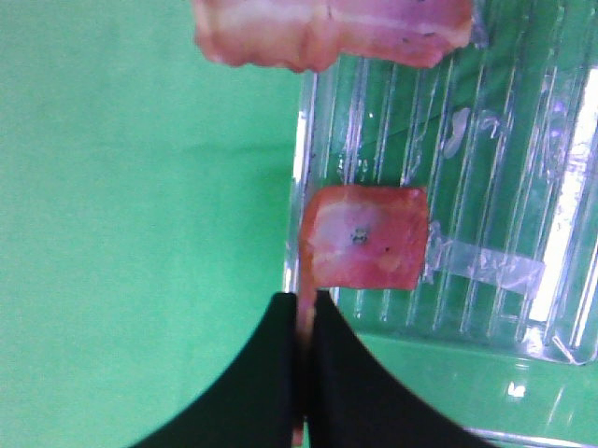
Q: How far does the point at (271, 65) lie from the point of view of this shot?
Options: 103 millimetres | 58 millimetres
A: 103 millimetres
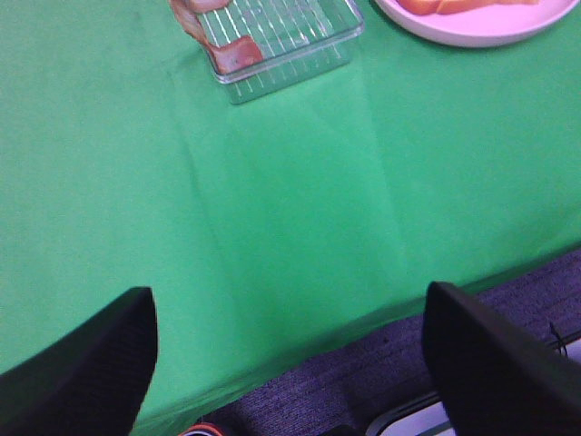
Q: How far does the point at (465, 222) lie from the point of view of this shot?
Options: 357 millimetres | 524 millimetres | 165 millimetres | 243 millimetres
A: 357 millimetres
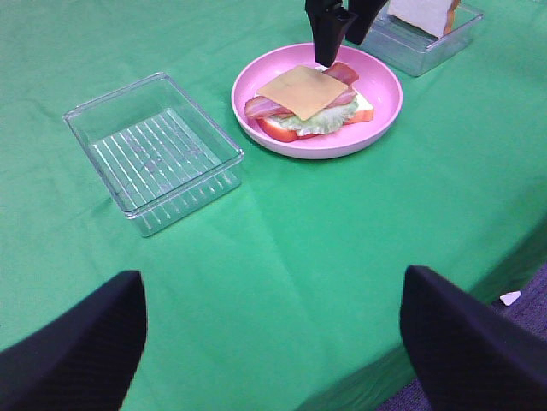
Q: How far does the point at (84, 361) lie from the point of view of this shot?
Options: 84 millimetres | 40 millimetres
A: 84 millimetres
